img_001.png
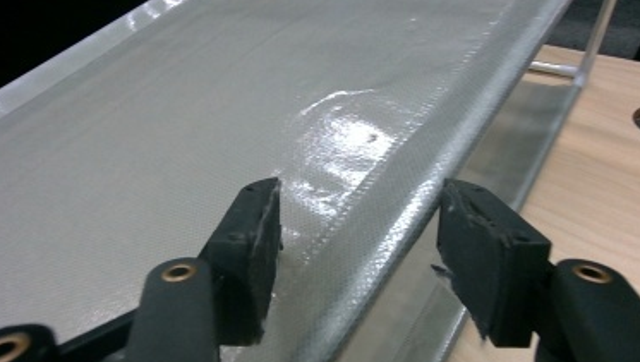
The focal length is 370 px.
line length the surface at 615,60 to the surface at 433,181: 433 millimetres
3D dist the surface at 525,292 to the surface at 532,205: 276 millimetres
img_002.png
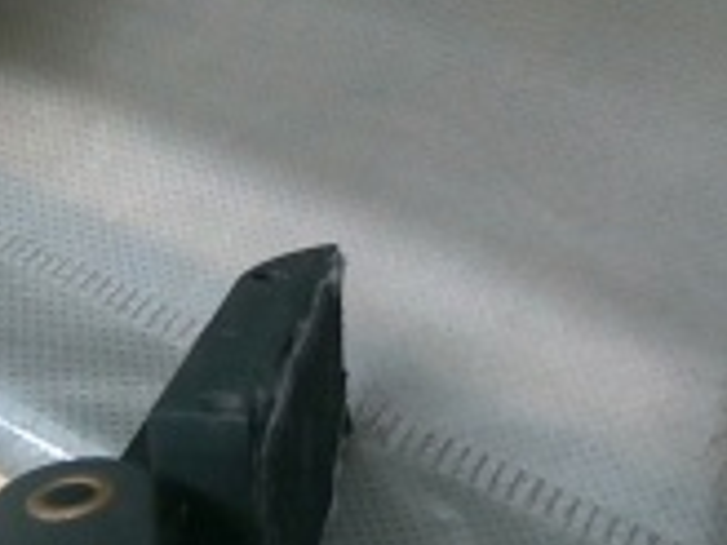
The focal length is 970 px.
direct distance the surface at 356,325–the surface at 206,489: 42 millimetres
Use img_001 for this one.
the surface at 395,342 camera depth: 258 millimetres
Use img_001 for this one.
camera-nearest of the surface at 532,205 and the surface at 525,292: the surface at 525,292
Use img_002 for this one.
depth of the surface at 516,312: 105 millimetres
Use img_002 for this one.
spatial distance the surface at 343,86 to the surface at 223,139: 18 millimetres
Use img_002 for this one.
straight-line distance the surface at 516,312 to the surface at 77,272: 55 millimetres
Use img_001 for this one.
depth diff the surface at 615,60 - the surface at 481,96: 253 millimetres
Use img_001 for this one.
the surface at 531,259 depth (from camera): 67 millimetres
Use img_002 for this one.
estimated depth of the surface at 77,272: 123 millimetres
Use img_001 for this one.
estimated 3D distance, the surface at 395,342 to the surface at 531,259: 215 millimetres
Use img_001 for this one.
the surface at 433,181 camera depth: 109 millimetres
